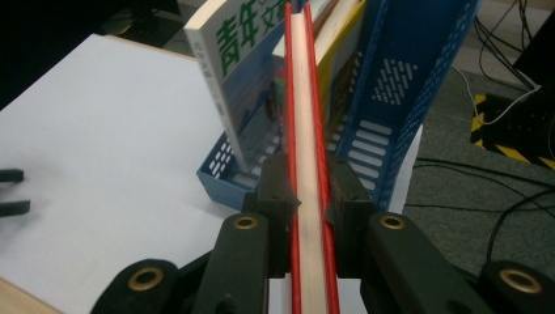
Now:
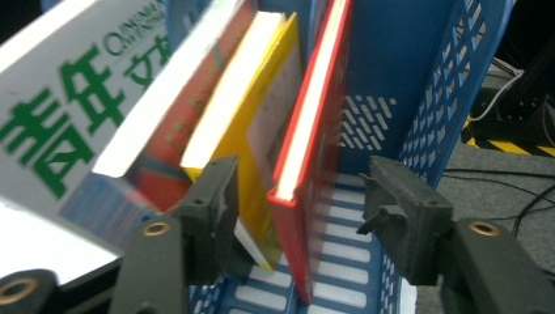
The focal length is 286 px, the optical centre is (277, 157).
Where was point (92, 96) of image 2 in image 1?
[247, 25]
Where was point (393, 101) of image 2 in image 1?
[415, 66]
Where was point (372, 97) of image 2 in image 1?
[402, 62]
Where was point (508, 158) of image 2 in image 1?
[509, 163]
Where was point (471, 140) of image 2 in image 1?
[479, 141]
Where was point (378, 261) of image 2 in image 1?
[384, 178]
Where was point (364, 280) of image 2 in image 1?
[372, 188]
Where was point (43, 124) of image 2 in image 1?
[229, 34]
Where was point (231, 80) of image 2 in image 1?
[328, 28]
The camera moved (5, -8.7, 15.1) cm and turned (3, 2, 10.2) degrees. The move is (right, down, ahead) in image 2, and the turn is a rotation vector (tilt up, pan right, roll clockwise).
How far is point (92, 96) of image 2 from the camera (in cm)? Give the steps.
In image 1: (247, 25)
Lens distortion: small
With the camera's turn undone = (247, 25) rotated by (-3, -2, -10.2) degrees = (216, 50)
Parallax in x = 216 - 92 = 124 px
Pixels from centre = 216 - 277 = -61 px
Depth = (focal length * move right - pixels from centre * move ahead) / parallax = (286 * 5 - (-61) * 15.1) / 124 = (1430 - (-921.1)) / 124 = 2351.1 / 124 = 19.0 cm
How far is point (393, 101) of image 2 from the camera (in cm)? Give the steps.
In image 1: (415, 66)
Lens distortion: small
With the camera's turn undone = (415, 66) rotated by (-3, -2, -10.2) degrees = (384, 62)
Parallax in y = 62 - 101 = -39 px
Pixels from centre = 62 - 157 = -95 px
Depth = (focal length * move down - pixels from centre * move ahead) / parallax = (286 * (-8.7) - (-95) * 15.1) / (-39) = (-2488.2 - (-1434.5)) / (-39) = -1053.7 / (-39) = 27.0 cm
